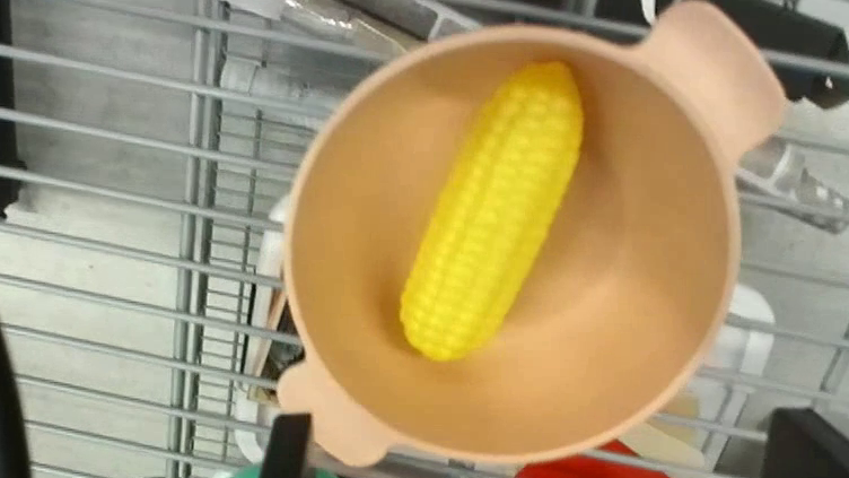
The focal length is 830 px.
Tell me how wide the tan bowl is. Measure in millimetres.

119mm

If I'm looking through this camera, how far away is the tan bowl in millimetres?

269mm

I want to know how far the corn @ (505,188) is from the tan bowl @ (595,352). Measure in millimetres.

65mm

